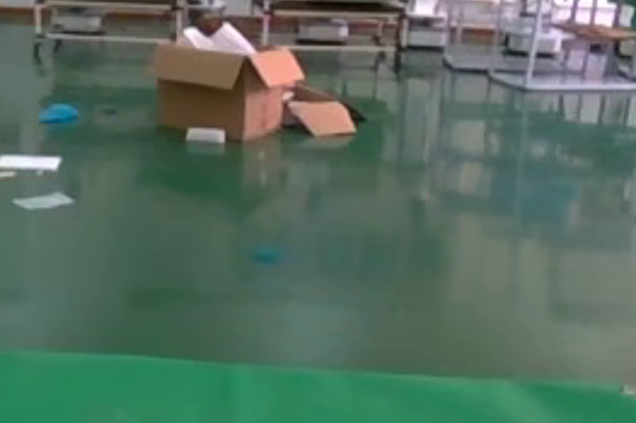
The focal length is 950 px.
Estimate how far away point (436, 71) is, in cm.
658.2
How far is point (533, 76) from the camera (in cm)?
639.7
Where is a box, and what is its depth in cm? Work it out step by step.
Location: (209, 90)
Edge pixels: (157, 89), (285, 95)
Size in the image = √((285 − 157)² + (95 − 89)²) = 128 px
True size ≈ 59.8 cm
Distance = focal length × true size ÷ size in the image = 950 × 59.8 ÷ 128 = 443.8 cm
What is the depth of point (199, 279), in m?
3.090
